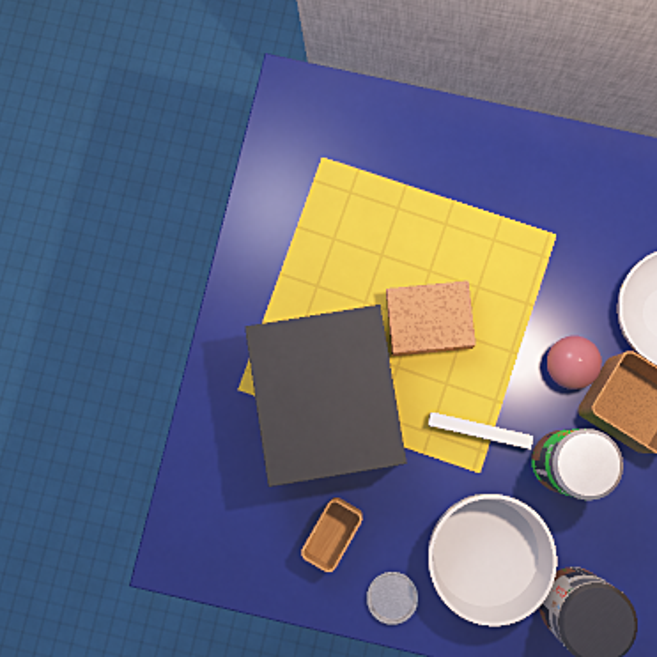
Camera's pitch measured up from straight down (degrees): 8
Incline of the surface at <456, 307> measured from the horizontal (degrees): 0
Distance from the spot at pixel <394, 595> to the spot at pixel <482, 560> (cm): 10.0
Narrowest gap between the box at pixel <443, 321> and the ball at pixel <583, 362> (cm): 7.7
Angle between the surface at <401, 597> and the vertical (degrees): 90
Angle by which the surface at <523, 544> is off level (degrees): 0
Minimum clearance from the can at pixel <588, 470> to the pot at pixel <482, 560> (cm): 3.0
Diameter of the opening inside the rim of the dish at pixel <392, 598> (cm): 5.0
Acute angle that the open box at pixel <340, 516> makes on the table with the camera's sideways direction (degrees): 60
